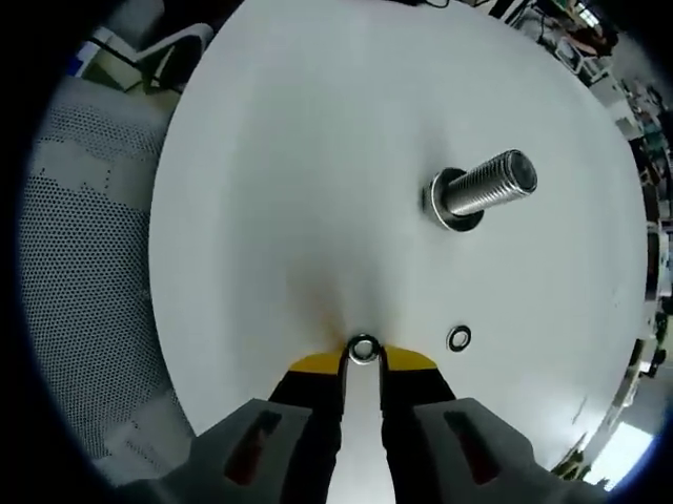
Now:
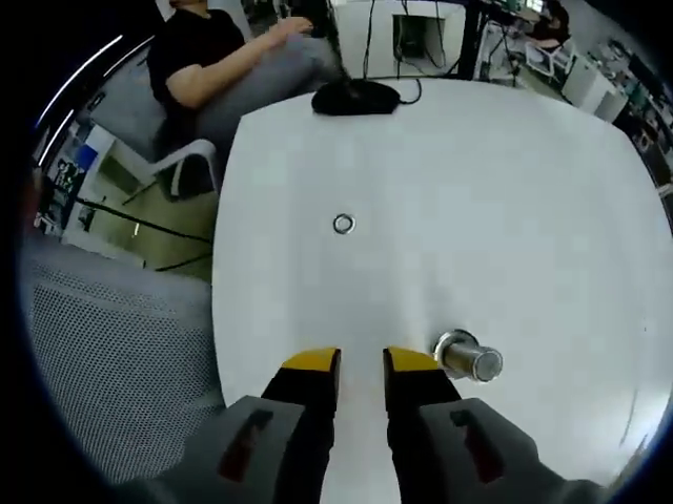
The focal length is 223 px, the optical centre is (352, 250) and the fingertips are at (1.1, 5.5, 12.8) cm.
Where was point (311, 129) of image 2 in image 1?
[330, 1]
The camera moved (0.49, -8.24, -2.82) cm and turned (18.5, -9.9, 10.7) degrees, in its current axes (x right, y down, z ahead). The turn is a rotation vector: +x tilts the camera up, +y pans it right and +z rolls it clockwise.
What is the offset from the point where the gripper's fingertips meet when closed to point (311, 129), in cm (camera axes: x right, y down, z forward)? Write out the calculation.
Match in image 1: (330, 1)
Lens distortion: too large to triangulate
Estimated depth ≈ 24.2 cm
Right of the camera ≈ -5.0 cm
Down from the camera ≈ -14.9 cm
From the fingertips = (right, down, depth) − fingertips = (-5.0, -14.9, 24.2) − (1.1, 5.5, 12.8) = (-6.1, -20.4, 11.4) cm
Between the fingers? no
